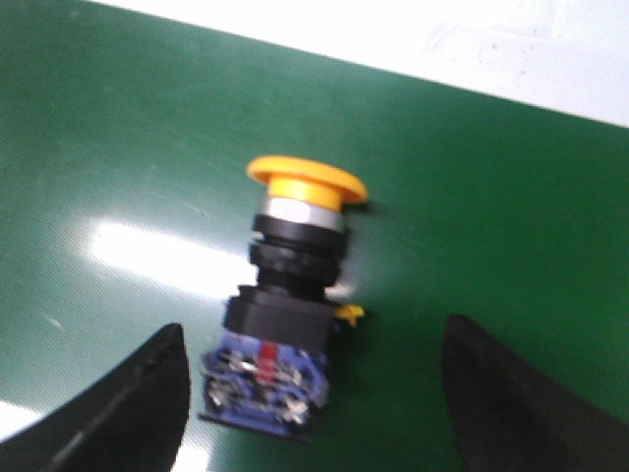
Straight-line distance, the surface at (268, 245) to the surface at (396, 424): 7 cm.
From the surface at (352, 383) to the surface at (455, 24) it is 15 cm.
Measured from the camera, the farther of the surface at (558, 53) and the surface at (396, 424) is the surface at (558, 53).
